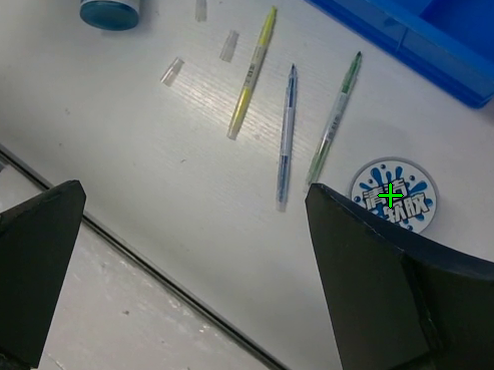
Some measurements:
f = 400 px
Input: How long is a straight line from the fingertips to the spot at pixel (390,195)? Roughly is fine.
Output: About 20 centimeters.
